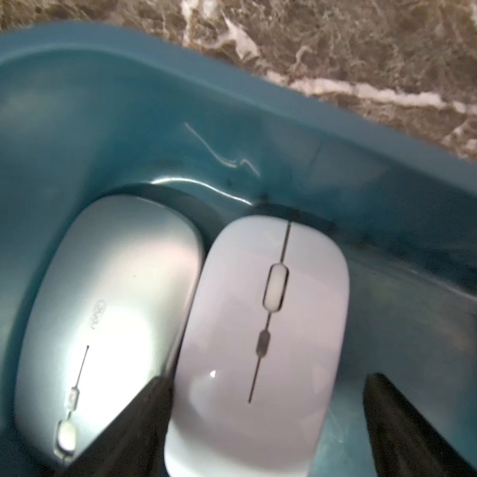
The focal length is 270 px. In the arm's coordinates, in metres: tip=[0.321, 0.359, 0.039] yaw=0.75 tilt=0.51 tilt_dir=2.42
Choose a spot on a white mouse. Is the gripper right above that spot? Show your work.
White mouse: pixel (257, 365)
Spot straight below the gripper: (265, 391)
Error right in the picture ~ -0.002 m
Error up in the picture ~ 0.011 m
Picture right, in the arm's axes = (cos(yaw), sin(yaw)) = (cos(0.75), sin(0.75)) = (0.732, 0.682)
Picture up, in the arm's axes = (-sin(yaw), cos(yaw)) = (-0.682, 0.732)
Move = error right * picture right + error up * picture up = -0.002 * (0.732, 0.682) + 0.011 * (-0.682, 0.732) = (-0.009, 0.007) m
Target = tip + move = (0.321, 0.359) + (-0.009, 0.007) = (0.312, 0.366) m
Distance to move = sqrt((-0.009)**2 + 0.007**2) = 0.011 m
Lined up (within 0.02 m)? 0.011 < 0.02, so yes
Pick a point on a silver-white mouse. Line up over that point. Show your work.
Silver-white mouse: pixel (114, 297)
Spot straight below the gripper: (265, 391)
Error right in the picture ~ -0.056 m
Error up in the picture ~ 0.030 m
Picture right, in the arm's axes = (cos(yaw), sin(yaw)) = (cos(0.75), sin(0.75)) = (0.732, 0.682)
Picture up, in the arm's axes = (-sin(yaw), cos(yaw)) = (-0.682, 0.732)
Move = error right * picture right + error up * picture up = -0.056 * (0.732, 0.682) + 0.030 * (-0.682, 0.732) = (-0.061, -0.016) m
Target = tip + move = (0.321, 0.359) + (-0.061, -0.016) = (0.260, 0.343) m
Distance to move = sqrt((-0.061)**2 + (-0.016)**2) = 0.063 m
Lined up before moving (within 0.02 m)? 0.063 >= 0.02, so no
